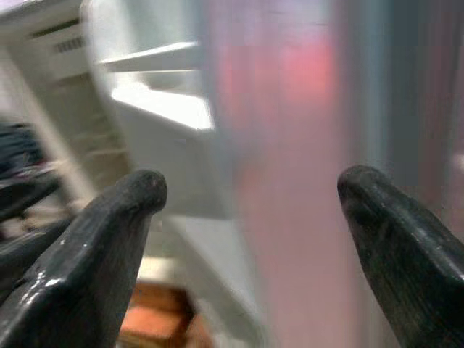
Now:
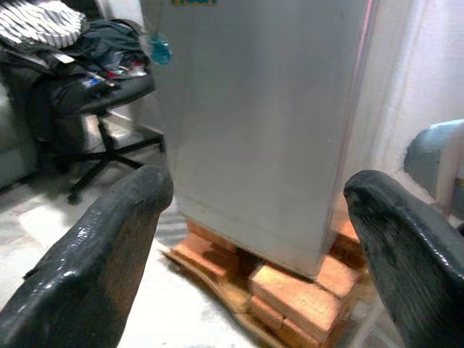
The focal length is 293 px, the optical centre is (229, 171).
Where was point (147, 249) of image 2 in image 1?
on the gripper
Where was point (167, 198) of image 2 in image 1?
on the gripper
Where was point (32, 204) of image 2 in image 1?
out of view
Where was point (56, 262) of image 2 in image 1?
on the gripper
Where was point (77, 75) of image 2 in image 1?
out of view
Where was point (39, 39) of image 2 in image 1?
out of view
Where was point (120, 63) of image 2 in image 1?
[24, 165]
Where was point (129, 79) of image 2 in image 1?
[38, 177]
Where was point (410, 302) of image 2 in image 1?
on the gripper
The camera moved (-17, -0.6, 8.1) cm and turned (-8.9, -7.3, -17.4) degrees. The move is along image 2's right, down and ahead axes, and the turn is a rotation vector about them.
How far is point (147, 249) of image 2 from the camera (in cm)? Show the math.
Same point in image 1: it moves with the camera, so can't triangulate
Estimated depth ≈ 8.5 cm
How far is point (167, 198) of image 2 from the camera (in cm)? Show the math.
Same point in image 1: it moves with the camera, so can't triangulate
Estimated depth ≈ 9.6 cm
